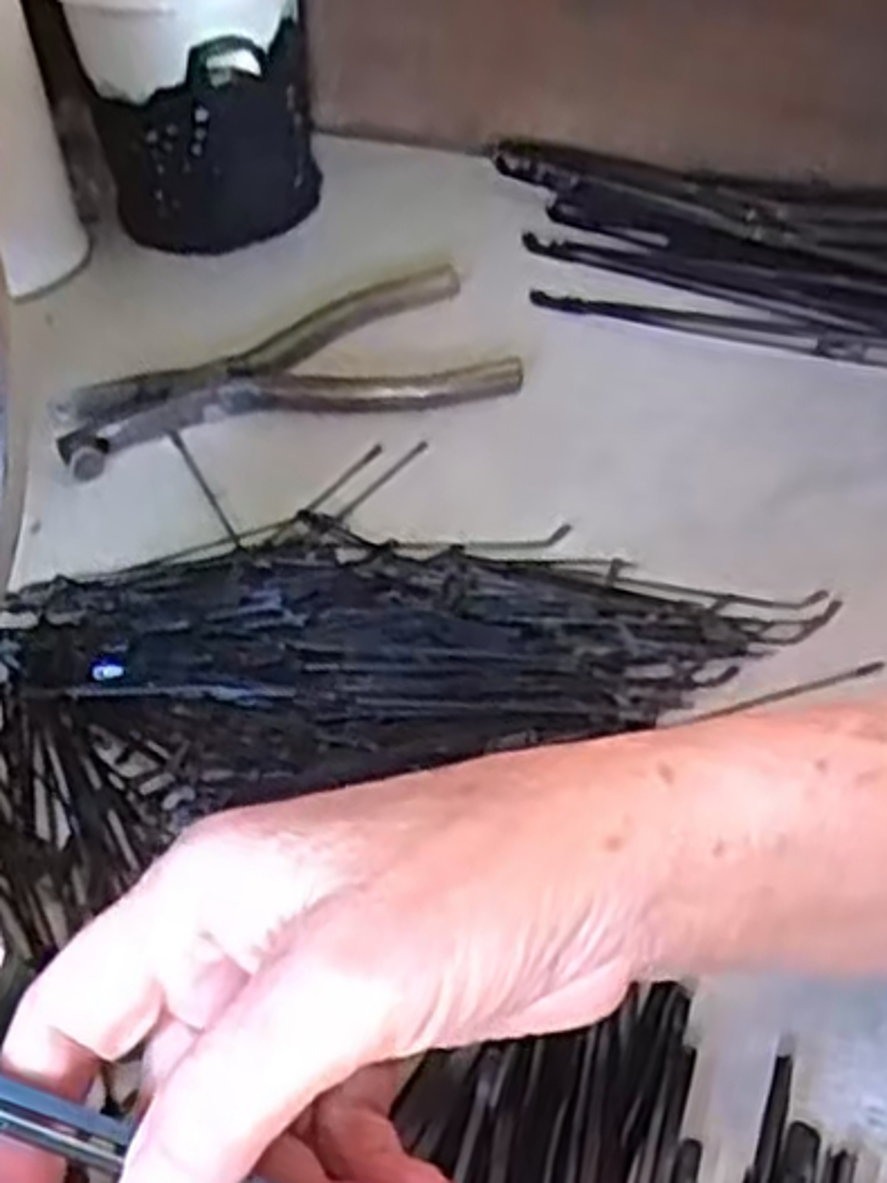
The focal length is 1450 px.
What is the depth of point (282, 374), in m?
0.504
